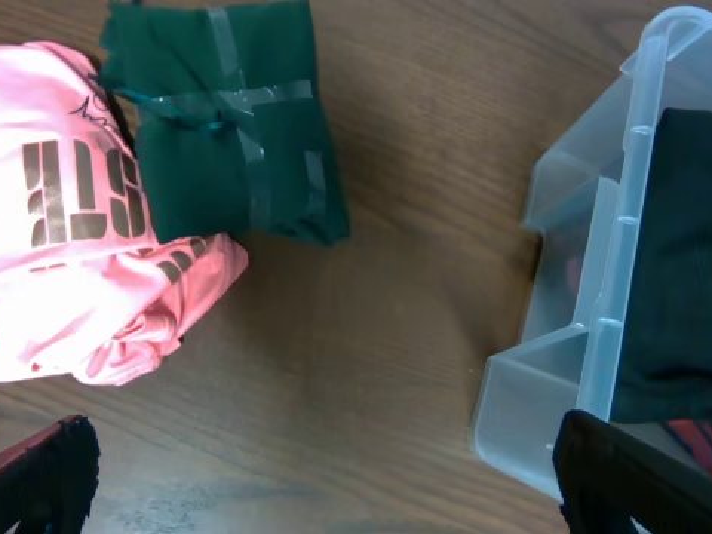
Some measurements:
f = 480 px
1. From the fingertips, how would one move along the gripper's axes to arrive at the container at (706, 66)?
Right: 22.1 cm, up: 5.6 cm, forward: 22.3 cm.
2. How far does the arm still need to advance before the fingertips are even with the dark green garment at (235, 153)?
21.6 cm.
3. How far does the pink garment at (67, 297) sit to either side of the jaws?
Left: 13.6 cm.
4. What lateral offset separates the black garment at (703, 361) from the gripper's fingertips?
Right: 21.7 cm.
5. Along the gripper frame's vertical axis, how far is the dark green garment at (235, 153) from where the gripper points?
Up: 0.7 cm.
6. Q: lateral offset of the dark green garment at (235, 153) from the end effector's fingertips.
Left: 4.9 cm.
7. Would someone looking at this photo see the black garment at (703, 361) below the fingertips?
No.
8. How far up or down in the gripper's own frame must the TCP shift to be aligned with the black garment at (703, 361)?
Down: 9.2 cm.
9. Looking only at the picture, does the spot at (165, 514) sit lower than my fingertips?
Yes.
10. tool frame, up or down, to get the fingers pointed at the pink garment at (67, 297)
Down.
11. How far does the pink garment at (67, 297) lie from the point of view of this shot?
26.1 cm.
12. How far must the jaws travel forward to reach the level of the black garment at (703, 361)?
14.6 cm.
